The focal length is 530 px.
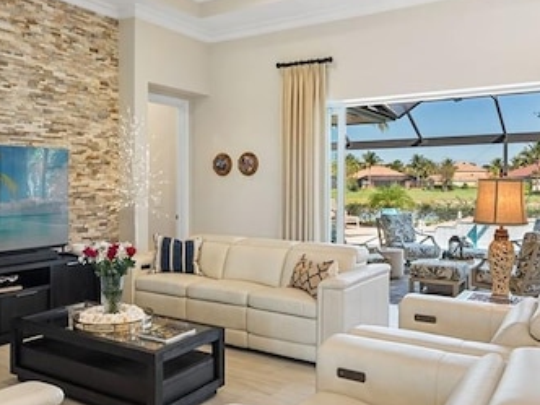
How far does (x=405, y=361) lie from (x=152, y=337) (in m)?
1.62

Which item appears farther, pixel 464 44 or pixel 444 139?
pixel 444 139

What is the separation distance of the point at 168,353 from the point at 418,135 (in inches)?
244

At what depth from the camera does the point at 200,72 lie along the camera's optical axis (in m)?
6.81

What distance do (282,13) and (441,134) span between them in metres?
3.40

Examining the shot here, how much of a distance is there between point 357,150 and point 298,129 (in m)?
2.34

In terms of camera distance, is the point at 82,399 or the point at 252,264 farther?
the point at 252,264

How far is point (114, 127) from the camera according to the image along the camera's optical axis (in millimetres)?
6006

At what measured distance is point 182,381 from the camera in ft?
10.6

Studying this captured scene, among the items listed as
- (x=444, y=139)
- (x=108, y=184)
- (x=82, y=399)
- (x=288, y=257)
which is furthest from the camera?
(x=444, y=139)

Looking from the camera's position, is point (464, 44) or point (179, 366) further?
point (464, 44)

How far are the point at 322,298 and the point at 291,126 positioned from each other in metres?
2.68

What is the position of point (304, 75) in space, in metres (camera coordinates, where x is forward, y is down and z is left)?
(6.09, -1.45, -0.39)

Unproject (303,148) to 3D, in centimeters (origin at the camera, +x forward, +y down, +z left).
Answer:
(611, -62, -37)

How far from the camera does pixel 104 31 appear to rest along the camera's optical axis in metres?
5.86

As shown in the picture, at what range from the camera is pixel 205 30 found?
6635mm

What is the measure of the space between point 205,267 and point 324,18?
3105 millimetres

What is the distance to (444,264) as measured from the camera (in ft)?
20.3

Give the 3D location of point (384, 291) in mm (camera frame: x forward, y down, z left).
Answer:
(4689, 773, -987)

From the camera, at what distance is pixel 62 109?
5.44m

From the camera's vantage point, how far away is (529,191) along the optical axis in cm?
760

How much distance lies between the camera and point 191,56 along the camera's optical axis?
6.64 m

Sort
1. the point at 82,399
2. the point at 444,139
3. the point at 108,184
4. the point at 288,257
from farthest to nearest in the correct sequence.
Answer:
1. the point at 444,139
2. the point at 108,184
3. the point at 288,257
4. the point at 82,399
